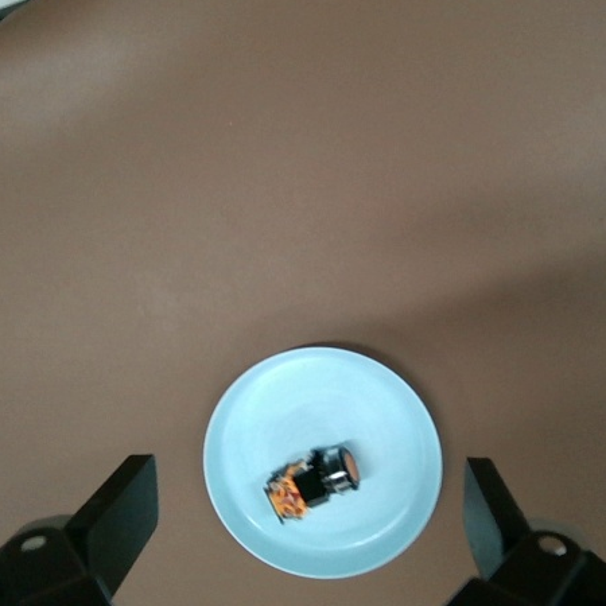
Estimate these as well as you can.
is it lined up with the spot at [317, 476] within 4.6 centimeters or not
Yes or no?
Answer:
no
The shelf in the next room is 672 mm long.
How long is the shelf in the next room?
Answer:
The shelf in the next room is 672 mm long.
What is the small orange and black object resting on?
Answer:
A light blue plate
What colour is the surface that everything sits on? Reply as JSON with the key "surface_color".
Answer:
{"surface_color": "brown"}
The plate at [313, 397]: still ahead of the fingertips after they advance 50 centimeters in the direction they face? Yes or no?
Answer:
no
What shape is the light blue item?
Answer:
The light blue item is round.
